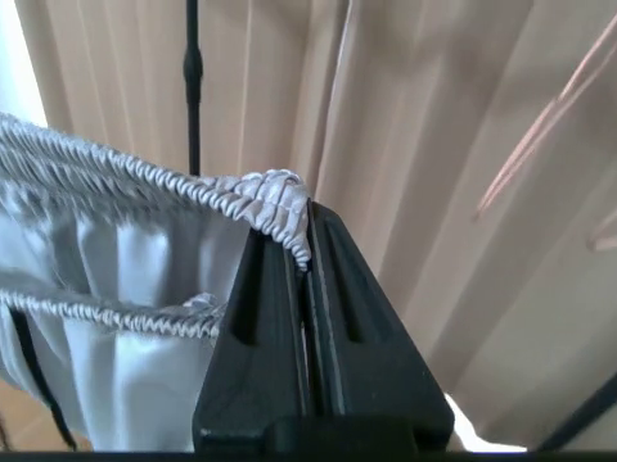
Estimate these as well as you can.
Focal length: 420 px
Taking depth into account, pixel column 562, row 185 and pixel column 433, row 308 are 38.9 cm apart.
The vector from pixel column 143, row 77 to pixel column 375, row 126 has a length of 59.2 cm.
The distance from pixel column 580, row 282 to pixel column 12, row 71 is 164.1 cm.
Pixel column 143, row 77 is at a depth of 99.6 cm.
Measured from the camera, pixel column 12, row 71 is 127.8 cm away.
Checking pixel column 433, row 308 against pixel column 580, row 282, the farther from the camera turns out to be pixel column 433, row 308.
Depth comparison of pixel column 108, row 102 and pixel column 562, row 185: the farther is pixel column 108, row 102.
